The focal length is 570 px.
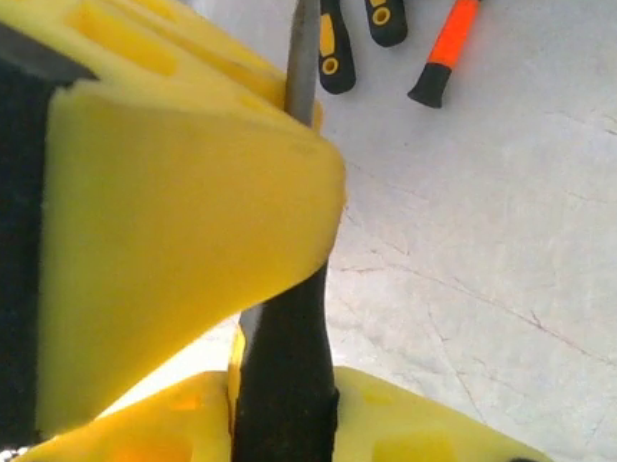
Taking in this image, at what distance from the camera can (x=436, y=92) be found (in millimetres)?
245

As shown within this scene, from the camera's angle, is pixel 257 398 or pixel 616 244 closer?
pixel 257 398

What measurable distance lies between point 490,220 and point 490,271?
22 mm

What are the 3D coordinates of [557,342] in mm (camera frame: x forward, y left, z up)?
(230, -97, -43)

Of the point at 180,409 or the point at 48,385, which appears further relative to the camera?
the point at 180,409

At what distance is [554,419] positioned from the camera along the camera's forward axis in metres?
0.230

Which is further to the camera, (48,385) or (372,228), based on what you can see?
(372,228)

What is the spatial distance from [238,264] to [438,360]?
0.211m

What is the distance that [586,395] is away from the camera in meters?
0.225

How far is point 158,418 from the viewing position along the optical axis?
0.244 ft

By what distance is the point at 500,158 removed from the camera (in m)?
0.241

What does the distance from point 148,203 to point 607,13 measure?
234mm

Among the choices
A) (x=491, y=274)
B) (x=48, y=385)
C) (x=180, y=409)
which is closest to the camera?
(x=48, y=385)

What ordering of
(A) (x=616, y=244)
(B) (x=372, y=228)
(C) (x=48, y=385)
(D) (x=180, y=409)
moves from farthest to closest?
(B) (x=372, y=228)
(A) (x=616, y=244)
(D) (x=180, y=409)
(C) (x=48, y=385)

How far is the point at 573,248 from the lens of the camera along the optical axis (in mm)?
227

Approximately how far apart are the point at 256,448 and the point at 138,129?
51 mm

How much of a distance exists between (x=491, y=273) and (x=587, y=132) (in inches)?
2.64

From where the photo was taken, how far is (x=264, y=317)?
0.258 ft

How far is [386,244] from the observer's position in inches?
10.46

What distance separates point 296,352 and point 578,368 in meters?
0.183

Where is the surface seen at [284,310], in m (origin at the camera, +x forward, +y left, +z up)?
(0.079, 0.003, -0.011)

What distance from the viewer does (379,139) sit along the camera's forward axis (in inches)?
10.57

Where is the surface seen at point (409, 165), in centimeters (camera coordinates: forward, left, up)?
(26.1, -4.6, 3.0)
